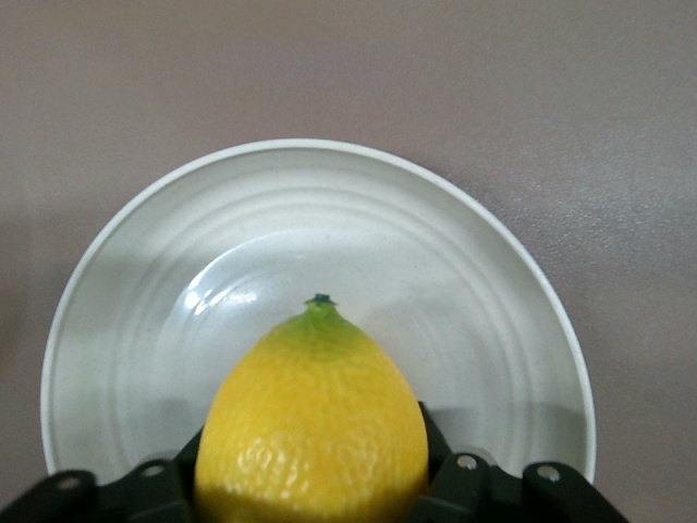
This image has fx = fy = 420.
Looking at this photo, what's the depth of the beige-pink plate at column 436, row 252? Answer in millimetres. 149
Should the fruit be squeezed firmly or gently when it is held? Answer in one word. Gently
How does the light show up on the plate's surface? It makes a bright, shiny reflection on the left side of the plate.
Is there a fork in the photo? No, there is no fork in view.
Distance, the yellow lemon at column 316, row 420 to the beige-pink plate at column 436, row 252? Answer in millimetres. 73
